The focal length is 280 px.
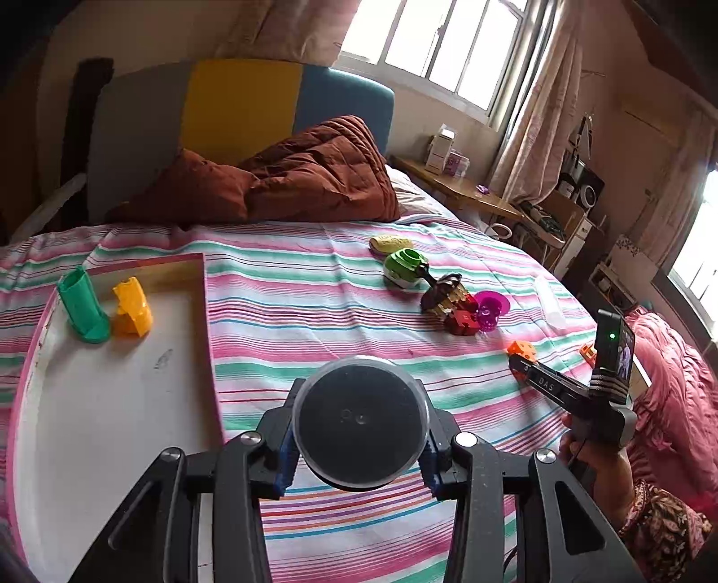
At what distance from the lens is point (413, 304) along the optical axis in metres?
0.347

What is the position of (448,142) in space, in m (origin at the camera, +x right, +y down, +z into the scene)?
(0.397, -0.737, 0.971)

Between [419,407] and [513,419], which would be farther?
[513,419]

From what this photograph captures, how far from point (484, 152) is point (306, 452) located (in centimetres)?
186.3

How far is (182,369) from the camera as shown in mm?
183

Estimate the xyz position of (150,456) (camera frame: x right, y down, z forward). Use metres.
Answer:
(-0.137, 0.095, 0.127)

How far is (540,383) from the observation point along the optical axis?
21.8cm

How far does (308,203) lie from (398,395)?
38.4 cm

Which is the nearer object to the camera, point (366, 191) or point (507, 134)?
point (366, 191)

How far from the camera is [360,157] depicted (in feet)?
1.675

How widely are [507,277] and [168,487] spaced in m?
0.596

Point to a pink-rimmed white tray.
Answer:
[112, 403]

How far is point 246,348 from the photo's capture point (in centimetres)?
21.8

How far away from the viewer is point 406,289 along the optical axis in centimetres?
36.8

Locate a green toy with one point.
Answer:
(404, 266)

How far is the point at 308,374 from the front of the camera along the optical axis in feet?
0.732

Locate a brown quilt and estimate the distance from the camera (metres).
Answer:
[313, 179], 0.407 metres

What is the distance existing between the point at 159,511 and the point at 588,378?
530mm

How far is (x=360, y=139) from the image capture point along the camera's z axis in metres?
0.539

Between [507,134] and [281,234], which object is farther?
[507,134]
